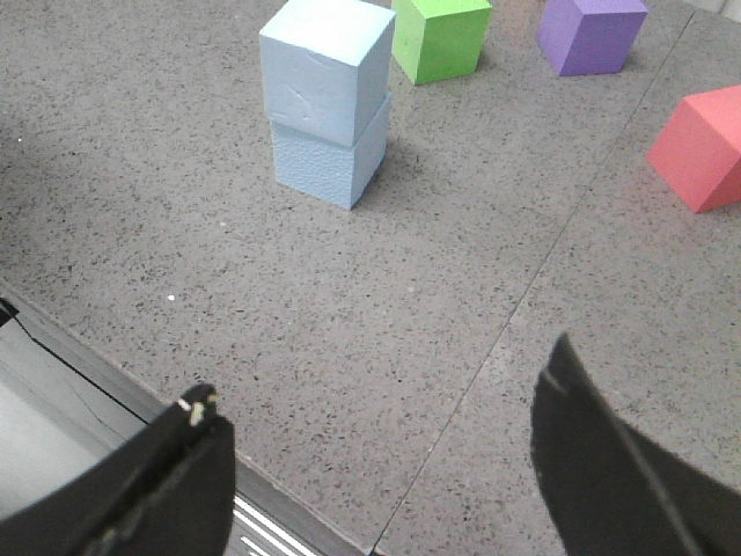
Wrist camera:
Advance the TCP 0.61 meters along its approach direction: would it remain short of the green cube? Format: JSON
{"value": false}
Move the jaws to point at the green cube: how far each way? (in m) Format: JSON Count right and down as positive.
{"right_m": 0.051, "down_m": -0.080}
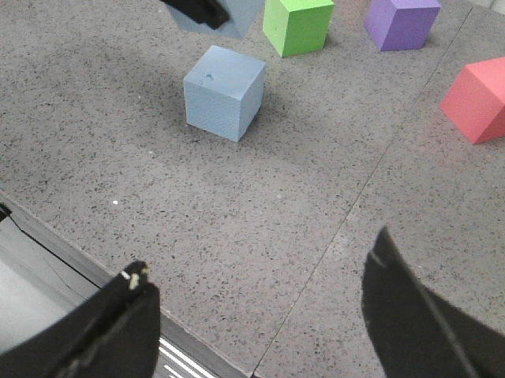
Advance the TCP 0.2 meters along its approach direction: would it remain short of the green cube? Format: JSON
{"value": true}
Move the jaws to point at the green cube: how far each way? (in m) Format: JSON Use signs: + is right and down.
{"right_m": 0.047, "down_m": -0.082}
